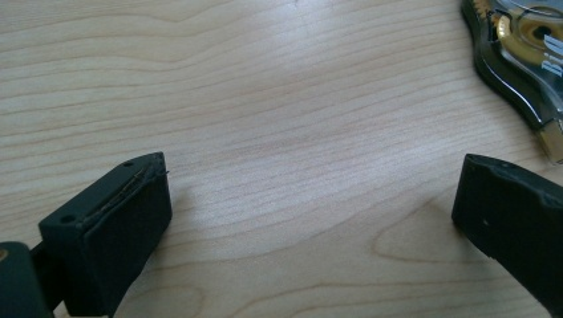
Give me the direct distance from the correction tape dispenser seen at column 525, row 45 to the point at column 1, row 114. [inches] Just the number.

8.1

What's the z-distance of the correction tape dispenser seen at column 525, row 45 from the camera? [inches] Just the number.

4.3

Report the depth value at the point at column 226, row 248. [inches] Just the number.

3.6

Find the depth of the point at column 408, row 282. [inches] Just the number.

3.4

How far off is the point at column 1, row 114 from whoever took this picture? [inches] Just the number.

4.5

Tell me how far into the scene the point at column 225, row 139 sits, measured from the camera. [inches] Just the number.

4.3

Please report the distance between the lens and the point at column 144, row 73. [inches] Just the number.

4.8

